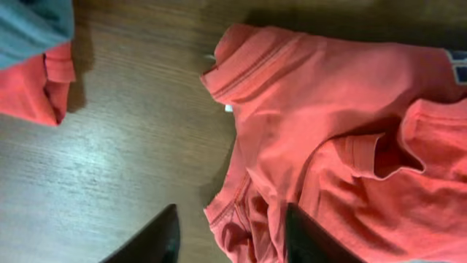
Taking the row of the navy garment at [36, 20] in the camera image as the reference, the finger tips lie below it.
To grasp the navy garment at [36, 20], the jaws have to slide left.
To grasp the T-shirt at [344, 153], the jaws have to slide right.
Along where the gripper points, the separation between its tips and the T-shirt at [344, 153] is 5.1 centimetres.
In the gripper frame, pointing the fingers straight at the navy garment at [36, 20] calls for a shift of 7.3 centimetres to the left and 7.1 centimetres up.
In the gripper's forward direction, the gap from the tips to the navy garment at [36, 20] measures 2.6 centimetres.
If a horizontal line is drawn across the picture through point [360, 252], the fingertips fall above it.
